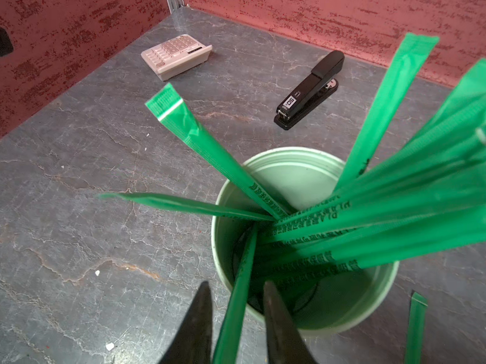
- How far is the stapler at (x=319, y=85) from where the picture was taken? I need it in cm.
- 33.9 centimetres
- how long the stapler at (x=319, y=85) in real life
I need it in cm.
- 14.8 centimetres
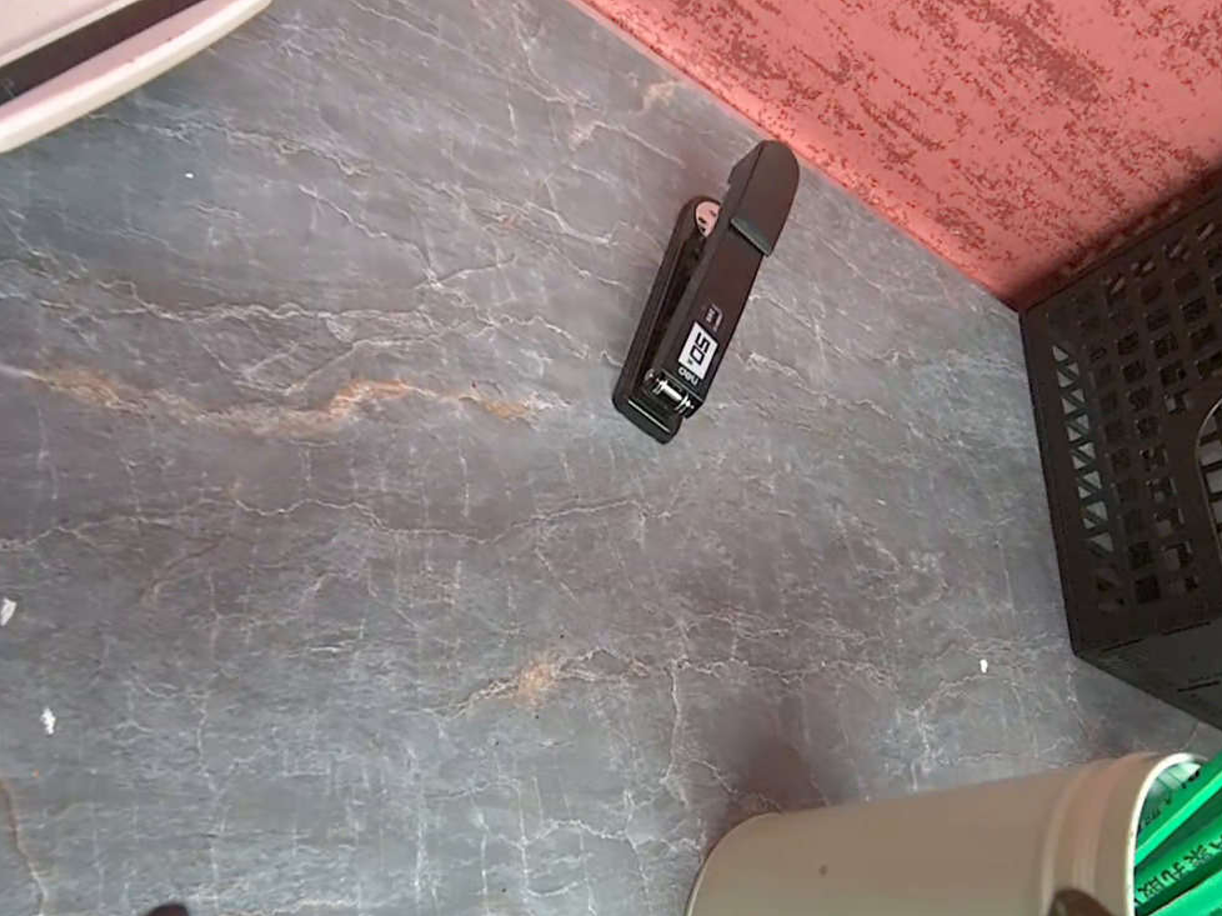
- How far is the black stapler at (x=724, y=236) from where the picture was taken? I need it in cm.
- 37.9 centimetres
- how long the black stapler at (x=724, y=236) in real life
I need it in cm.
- 14.6 centimetres
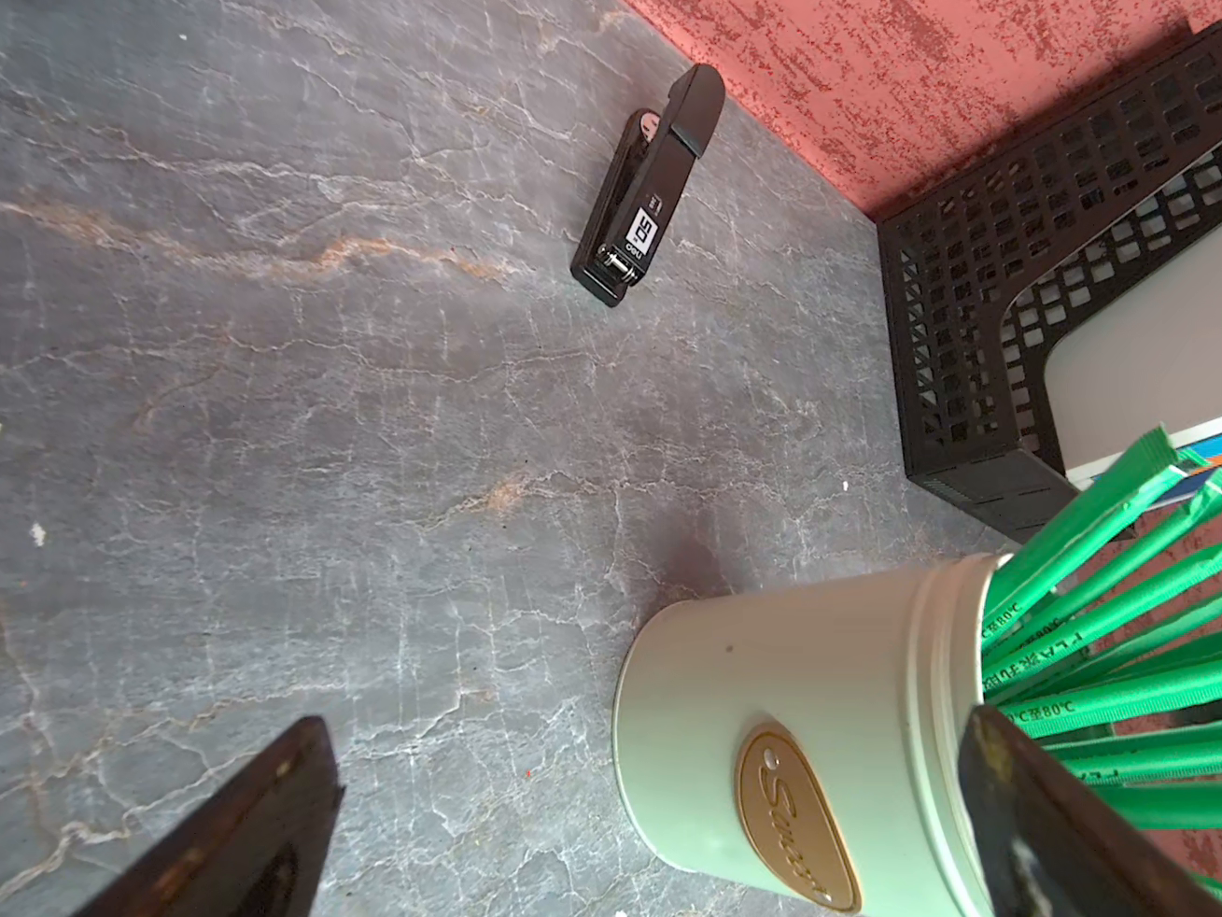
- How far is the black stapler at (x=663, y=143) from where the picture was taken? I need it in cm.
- 34.4 centimetres
